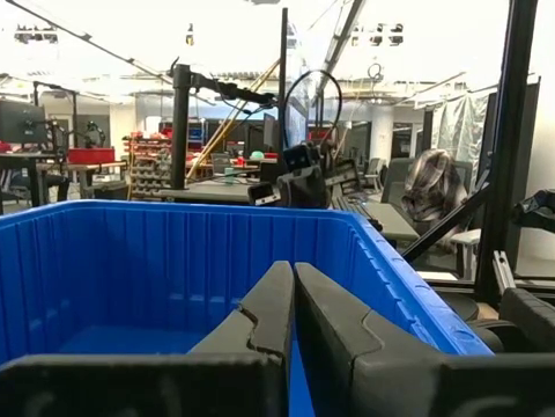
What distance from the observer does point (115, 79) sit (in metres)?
5.191

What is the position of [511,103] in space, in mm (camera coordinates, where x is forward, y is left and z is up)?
(670, -407, 182)

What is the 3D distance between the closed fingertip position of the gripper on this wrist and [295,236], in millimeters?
427

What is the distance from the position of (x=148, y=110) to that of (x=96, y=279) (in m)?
5.193

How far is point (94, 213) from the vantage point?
547mm

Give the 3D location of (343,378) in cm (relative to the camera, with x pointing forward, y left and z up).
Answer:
(6.4, -1.1, -2.9)

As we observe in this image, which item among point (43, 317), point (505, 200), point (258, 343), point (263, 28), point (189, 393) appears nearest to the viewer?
point (189, 393)

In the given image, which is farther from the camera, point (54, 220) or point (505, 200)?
point (505, 200)

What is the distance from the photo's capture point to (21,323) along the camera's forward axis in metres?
0.429

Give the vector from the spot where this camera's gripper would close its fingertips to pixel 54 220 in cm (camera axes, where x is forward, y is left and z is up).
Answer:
(38.4, 30.9, 0.3)

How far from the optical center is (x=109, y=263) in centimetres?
55.7

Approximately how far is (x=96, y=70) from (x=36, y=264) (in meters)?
5.536

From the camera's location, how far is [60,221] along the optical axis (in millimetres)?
505

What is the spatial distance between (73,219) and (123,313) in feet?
0.525

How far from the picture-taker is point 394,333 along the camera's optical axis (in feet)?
0.217

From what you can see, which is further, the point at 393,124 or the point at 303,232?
the point at 393,124

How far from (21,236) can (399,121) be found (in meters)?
5.243

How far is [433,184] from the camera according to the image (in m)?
1.947

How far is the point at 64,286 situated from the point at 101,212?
0.383 feet

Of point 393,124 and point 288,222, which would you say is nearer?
point 288,222

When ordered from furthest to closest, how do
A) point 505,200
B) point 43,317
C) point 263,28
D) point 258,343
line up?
point 263,28 > point 505,200 > point 43,317 > point 258,343

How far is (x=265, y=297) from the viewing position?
3.15 inches

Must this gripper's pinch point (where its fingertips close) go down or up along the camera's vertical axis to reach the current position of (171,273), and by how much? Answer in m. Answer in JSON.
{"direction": "down", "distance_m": 0.078}

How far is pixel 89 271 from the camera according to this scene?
551 mm

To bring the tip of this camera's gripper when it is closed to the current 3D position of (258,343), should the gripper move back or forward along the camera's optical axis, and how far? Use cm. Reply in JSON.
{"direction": "back", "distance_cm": 4.9}

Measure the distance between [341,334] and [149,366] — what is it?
4.0 cm

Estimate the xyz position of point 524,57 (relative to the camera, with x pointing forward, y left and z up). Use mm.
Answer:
(648, -414, 254)
